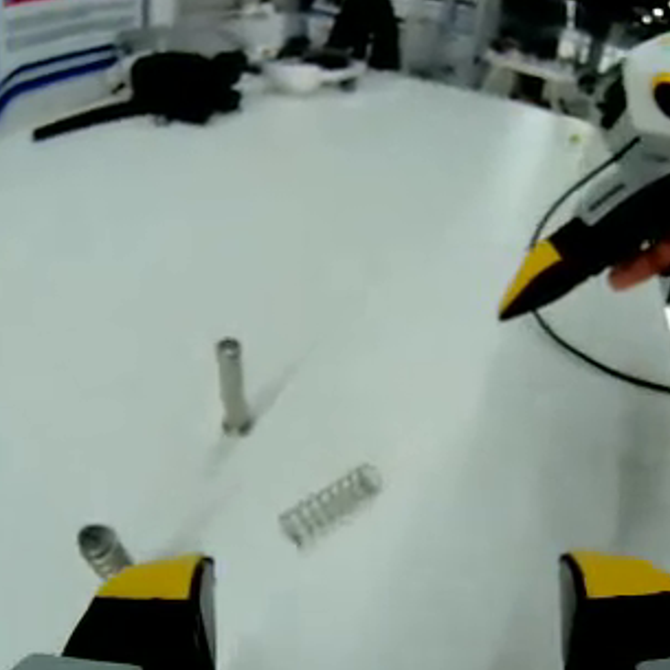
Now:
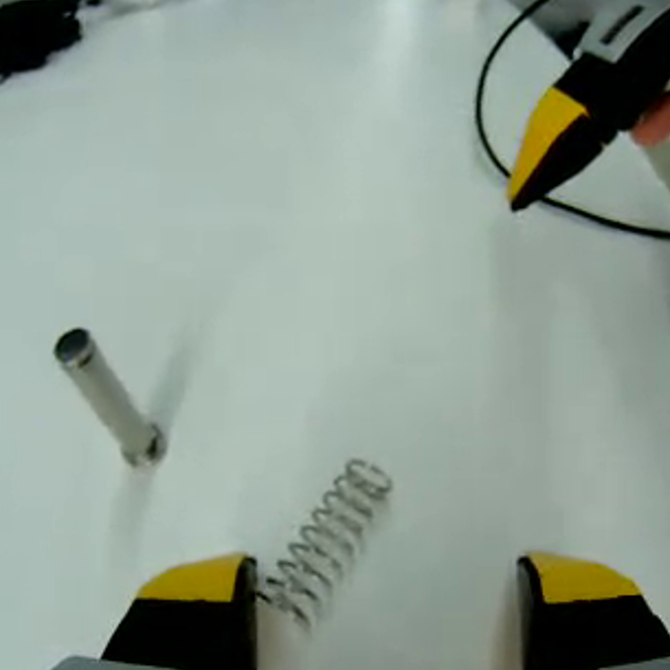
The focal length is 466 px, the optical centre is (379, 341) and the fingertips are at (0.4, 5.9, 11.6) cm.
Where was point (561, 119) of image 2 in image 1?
[542, 263]
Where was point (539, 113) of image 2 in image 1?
[530, 257]
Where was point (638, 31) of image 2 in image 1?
[615, 203]
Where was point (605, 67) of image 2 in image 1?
[584, 228]
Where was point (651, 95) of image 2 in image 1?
[624, 252]
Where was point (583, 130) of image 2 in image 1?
[557, 272]
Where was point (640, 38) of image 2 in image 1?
[615, 208]
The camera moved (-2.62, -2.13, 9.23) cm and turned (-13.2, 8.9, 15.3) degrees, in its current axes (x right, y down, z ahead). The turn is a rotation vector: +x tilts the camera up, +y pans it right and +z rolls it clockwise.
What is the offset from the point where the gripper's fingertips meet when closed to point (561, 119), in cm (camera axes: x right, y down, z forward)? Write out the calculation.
Same point in image 1: (542, 263)
Lens distortion: too large to triangulate
Depth by eye ≈ 14.2 cm
Right of the camera ≈ 6.4 cm
Down from the camera ≈ -7.8 cm
Offset = (right, down, depth) − fingertips = (6.4, -7.8, 14.2) − (0.4, 5.9, 11.6) = (6.0, -13.7, 2.6) cm
Would closing now pinch that exact spot? no
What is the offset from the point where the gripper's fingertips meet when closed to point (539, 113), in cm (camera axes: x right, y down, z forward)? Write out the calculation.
Same point in image 1: (530, 257)
Lens distortion: too large to triangulate
Depth by eye ≈ 15.0 cm
Right of the camera ≈ 5.9 cm
Down from the camera ≈ -8.4 cm
Offset = (right, down, depth) − fingertips = (5.9, -8.4, 15.0) − (0.4, 5.9, 11.6) = (5.5, -14.3, 3.4) cm
Would closing now pinch that exact spot? no
